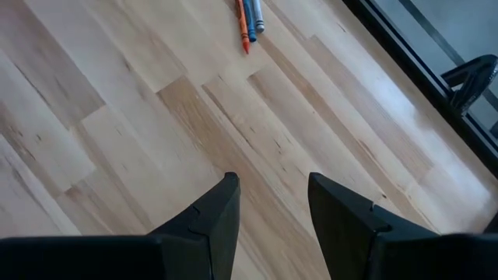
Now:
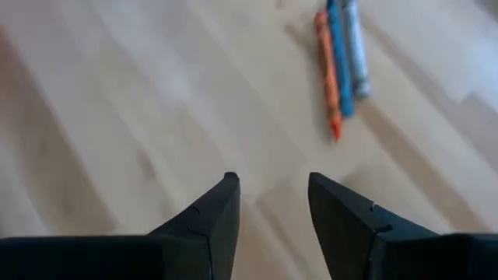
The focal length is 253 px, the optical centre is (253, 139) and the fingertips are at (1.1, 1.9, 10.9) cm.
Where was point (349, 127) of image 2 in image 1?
[253, 47]
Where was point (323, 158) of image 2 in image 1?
[239, 64]
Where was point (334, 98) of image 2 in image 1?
[245, 29]
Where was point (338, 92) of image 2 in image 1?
[247, 26]
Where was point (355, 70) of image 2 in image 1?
[256, 16]
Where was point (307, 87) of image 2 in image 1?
[229, 24]
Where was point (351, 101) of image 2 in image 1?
[254, 32]
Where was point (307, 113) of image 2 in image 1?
[230, 39]
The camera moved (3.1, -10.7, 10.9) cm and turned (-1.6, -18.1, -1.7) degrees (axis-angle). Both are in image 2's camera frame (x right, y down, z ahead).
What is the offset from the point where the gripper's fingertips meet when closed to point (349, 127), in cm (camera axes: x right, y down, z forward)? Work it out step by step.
Match in image 1: (253, 47)
Lens distortion: small
Without the rotation = (253, 47) rotated by (1.6, 18.1, 1.7) degrees = (339, 35)
Shift in y = 35 - 127 = -92 px
Pixels from centre = 35 - 139 = -104 px
Depth = (focal length * move down - pixels from centre * move ahead) / shift = (253 * (-10.7) - (-104) * 10.9) / (-92) = (-2707.1 - (-1133.6)) / (-92) = -1573.5 / (-92) = 17.1 cm
Right of the camera = (x - centre x) * depth / focal length = (349 - 253) * 17.1 / 253 = 6.5 cm
Down from the camera = (y - centre y) * depth / focal length = (127 - 139) * 17.1 / 253 = -0.8 cm
From the fingertips = (right, down, depth) - fingertips = (6.5, -0.8, 17.1) - (1.1, 1.9, 10.9) = (5.4, -2.7, 6.2) cm
Would the fingertips close on that exact spot? no
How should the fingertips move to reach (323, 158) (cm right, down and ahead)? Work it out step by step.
Match in image 1: (239, 64)
Lens distortion: small
Without the rotation = (239, 64) rotated by (1.6, 18.1, 1.7) degrees = (323, 54)
Shift in y = 54 - 158 = -104 px
Pixels from centre = 54 - 139 = -85 px
Depth = (focal length * move down - pixels from centre * move ahead) / shift = (253 * (-10.7) - (-85) * 10.9) / (-104) = (-2707.1 - (-926.5)) / (-104) = -1780.6 / (-104) = 17.1 cm
Right of the camera = (x - centre x) * depth / focal length = (323 - 253) * 17.1 / 253 = 4.7 cm
Down from the camera = (y - centre y) * depth / focal length = (158 - 139) * 17.1 / 253 = 1.3 cm
From the fingertips = (right, down, depth) - fingertips = (4.7, 1.3, 17.1) - (1.1, 1.9, 10.9) = (3.6, -0.6, 6.2) cm
Would the fingertips close on that exact spot? no
